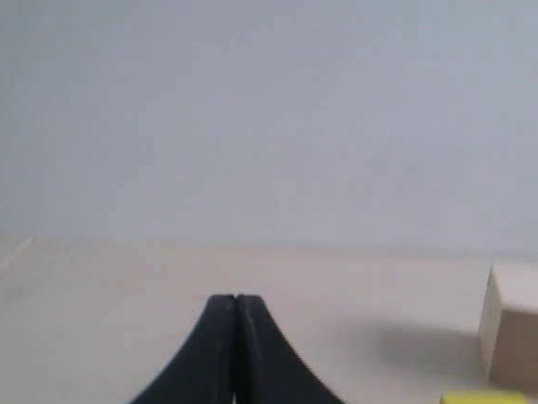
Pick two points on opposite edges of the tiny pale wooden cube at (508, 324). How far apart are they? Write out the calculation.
Actual size: about 12.2 cm
Edge pixels: (508, 263), (508, 386)
Size in pixels = 386 - 263 = 123 px
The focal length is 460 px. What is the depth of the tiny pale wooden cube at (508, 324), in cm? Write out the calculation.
Depth = focal length * actual size / size in pixels = 460 * 12.2 / 123 = 45.6 cm
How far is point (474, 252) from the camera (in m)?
0.685
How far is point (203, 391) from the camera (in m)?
0.074
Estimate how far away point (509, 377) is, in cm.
43.7
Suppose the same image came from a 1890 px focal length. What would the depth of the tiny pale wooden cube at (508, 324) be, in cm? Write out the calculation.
Depth = focal length * actual size / size in pixels = 1890 * 12.2 / 123 = 187.5 cm
